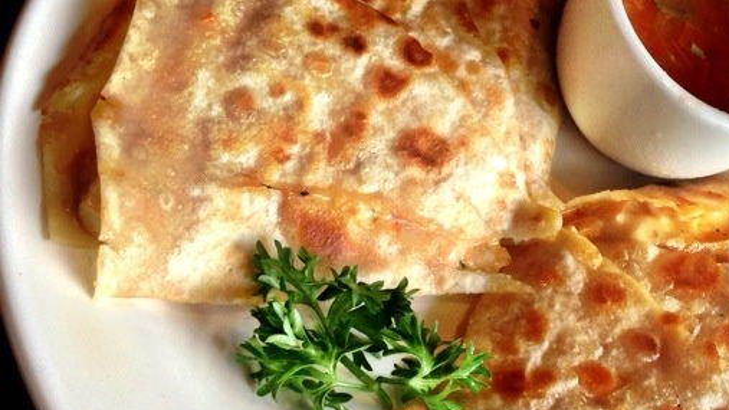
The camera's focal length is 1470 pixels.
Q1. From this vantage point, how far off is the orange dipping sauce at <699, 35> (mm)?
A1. Relative to the camera, the orange dipping sauce at <699, 35> sits at a depth of 387 mm.

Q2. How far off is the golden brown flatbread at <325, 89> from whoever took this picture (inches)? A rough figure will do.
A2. The depth of the golden brown flatbread at <325, 89> is 14 in.

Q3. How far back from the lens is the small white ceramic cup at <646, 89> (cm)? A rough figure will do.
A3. The estimated depth of the small white ceramic cup at <646, 89> from the camera is 36 cm.

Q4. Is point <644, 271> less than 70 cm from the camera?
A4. yes

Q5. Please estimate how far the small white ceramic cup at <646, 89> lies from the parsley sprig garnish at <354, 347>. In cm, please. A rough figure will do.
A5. Between the small white ceramic cup at <646, 89> and the parsley sprig garnish at <354, 347>, the distance is 10 cm.

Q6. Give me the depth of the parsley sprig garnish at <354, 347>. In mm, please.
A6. The distance between the lens and the parsley sprig garnish at <354, 347> is 332 mm.

